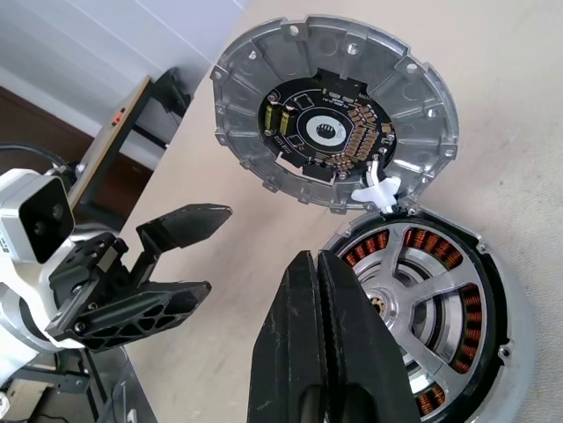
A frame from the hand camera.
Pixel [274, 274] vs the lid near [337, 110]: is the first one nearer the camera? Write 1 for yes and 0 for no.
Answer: 0
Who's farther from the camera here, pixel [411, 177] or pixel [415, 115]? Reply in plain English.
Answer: Seen from the camera, of pixel [411, 177] and pixel [415, 115] the further one is pixel [411, 177].
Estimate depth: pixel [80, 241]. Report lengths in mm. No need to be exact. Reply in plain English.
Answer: The scene depth at pixel [80, 241] is 232 mm.
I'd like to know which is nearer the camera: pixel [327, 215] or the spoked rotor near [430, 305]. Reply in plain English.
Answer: Measured from the camera, the closer of pixel [327, 215] and the spoked rotor near [430, 305] is the spoked rotor near [430, 305].
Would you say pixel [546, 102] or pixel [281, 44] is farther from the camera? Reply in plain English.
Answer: Of pixel [546, 102] and pixel [281, 44], the one sitting further away is pixel [546, 102].
